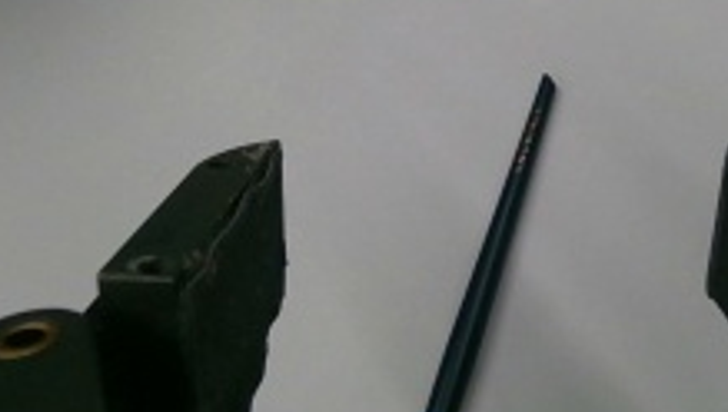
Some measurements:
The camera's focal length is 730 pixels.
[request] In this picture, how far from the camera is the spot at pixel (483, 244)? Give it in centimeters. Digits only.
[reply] 19.5
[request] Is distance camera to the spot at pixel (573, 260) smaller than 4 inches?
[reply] No
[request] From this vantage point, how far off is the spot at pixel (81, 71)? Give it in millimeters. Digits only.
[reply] 271
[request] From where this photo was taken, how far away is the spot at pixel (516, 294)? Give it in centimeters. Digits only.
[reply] 18.7
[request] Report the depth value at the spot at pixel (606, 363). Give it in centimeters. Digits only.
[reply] 17.3
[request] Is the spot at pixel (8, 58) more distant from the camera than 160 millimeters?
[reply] Yes
